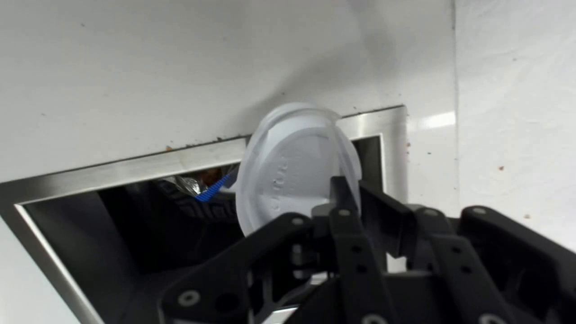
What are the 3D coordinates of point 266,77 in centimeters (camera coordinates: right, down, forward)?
(-1.4, -5.1, 19.7)

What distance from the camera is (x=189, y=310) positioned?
8.1 centimetres

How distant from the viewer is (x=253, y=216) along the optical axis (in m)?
0.18

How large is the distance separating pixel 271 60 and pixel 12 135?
16.9cm

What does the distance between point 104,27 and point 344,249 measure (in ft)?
0.58

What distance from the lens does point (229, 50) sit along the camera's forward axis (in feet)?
0.62

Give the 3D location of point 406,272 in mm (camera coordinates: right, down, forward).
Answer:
(34, 32, 96)

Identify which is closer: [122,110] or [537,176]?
[122,110]

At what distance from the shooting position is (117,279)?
319 millimetres

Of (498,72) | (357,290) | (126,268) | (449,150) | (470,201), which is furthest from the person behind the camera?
(126,268)

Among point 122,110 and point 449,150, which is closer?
point 122,110

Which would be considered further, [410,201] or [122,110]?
[410,201]

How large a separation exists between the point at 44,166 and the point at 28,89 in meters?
0.05

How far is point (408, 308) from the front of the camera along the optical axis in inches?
3.27

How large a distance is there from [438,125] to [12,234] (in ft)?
1.02

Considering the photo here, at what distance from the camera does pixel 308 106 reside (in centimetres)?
17.2

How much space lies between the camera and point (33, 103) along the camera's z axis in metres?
0.20

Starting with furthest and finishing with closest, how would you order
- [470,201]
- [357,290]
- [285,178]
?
[470,201] → [285,178] → [357,290]

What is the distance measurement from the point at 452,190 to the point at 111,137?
23.6 cm

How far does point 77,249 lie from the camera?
0.28 m

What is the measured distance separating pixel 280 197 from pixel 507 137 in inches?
6.34

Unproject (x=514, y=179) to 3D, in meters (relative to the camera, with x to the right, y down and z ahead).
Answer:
(0.161, 0.012, 0.237)

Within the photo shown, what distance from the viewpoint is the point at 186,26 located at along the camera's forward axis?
182 millimetres
